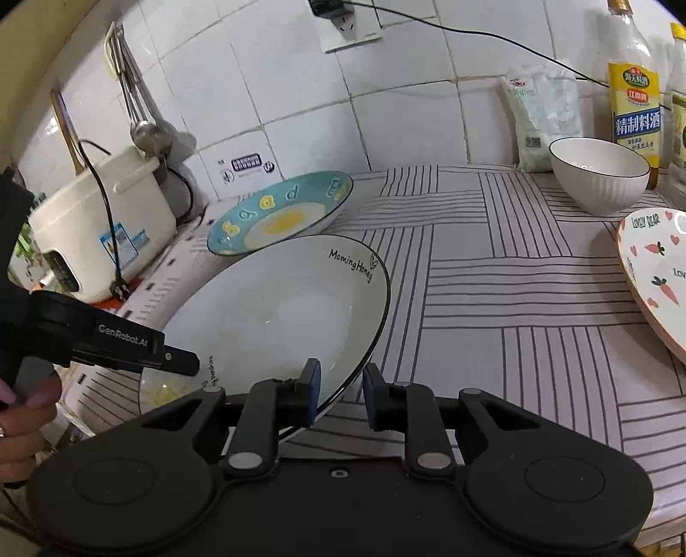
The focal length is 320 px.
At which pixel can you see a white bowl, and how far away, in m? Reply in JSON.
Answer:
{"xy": [600, 174], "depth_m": 0.194}

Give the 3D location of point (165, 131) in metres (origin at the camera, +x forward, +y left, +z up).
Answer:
(0.446, 0.300, 0.281)

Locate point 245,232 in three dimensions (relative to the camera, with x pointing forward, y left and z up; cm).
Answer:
(40.2, 12.2, 7.9)

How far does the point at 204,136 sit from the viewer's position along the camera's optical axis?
1.549ft

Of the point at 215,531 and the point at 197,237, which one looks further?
the point at 197,237

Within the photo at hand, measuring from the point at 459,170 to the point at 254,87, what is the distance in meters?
0.318

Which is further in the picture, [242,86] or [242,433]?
[242,86]

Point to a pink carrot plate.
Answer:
[656,274]

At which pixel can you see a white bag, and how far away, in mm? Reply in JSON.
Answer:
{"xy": [545, 116], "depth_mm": 280}

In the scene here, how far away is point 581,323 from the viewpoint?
0.553 ft

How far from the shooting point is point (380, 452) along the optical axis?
0.500 feet

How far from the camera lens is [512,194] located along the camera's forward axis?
309 mm

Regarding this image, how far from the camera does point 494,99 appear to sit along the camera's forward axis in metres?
0.326

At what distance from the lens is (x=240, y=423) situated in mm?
70

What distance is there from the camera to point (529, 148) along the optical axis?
12.58 inches

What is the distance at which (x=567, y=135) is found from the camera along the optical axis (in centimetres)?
28.1

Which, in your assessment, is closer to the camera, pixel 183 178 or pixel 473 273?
pixel 473 273

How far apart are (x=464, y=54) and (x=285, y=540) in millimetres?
456

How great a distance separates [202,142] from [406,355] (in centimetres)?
49.7

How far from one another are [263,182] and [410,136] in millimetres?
250
